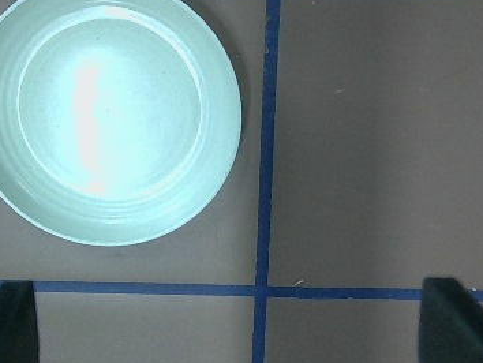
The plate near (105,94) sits 0.325 m from the gripper's fingertips.
